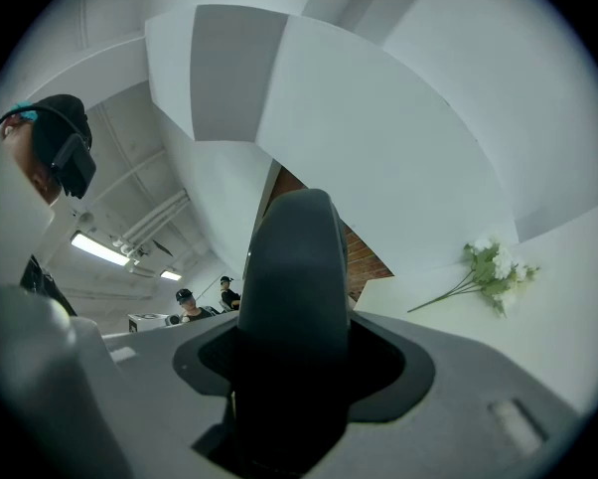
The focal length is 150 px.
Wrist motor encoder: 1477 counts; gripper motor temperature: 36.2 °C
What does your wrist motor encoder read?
1477 counts
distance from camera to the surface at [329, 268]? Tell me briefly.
About 91 mm.
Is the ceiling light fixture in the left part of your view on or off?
On
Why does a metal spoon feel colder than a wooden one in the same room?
Metal conducts heat away from your hand faster than wood does.
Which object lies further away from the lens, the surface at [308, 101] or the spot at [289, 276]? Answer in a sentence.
The surface at [308, 101] is further away.
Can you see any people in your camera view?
Yes, there are people.
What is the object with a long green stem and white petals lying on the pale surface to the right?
Flowers
